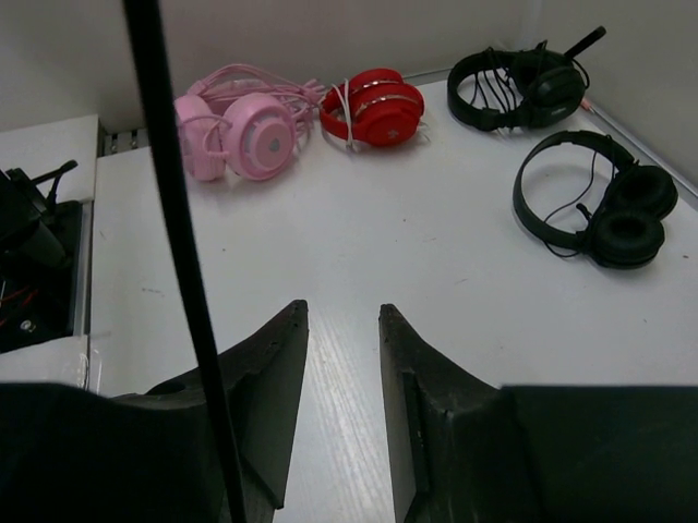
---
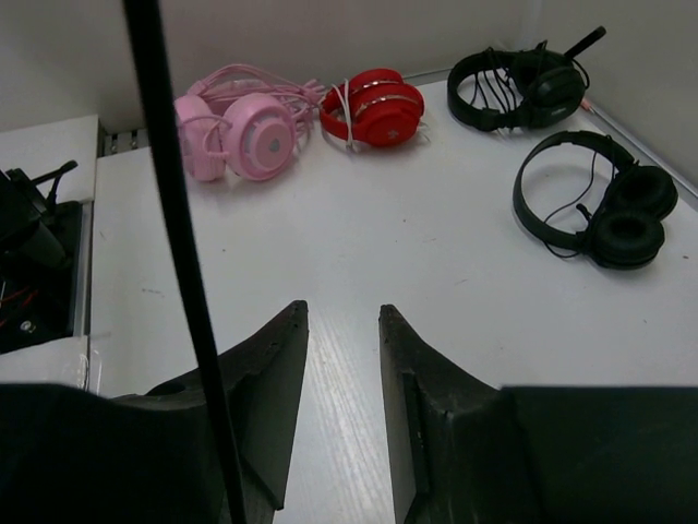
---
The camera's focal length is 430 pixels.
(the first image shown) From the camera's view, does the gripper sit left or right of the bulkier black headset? Left.
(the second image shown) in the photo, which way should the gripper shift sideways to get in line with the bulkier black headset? Right.
